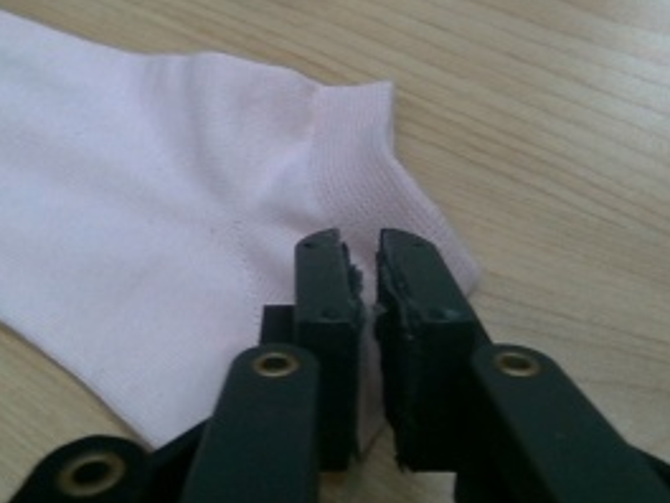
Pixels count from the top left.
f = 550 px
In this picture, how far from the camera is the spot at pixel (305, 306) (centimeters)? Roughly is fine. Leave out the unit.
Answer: 8
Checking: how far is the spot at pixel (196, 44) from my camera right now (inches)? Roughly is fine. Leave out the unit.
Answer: 6
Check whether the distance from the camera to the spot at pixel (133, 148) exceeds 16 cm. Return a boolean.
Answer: False
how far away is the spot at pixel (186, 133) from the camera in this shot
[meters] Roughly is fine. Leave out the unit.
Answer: 0.13
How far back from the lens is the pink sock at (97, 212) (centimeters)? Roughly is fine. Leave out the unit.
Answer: 11
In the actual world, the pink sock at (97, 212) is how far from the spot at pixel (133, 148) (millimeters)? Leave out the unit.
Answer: 19
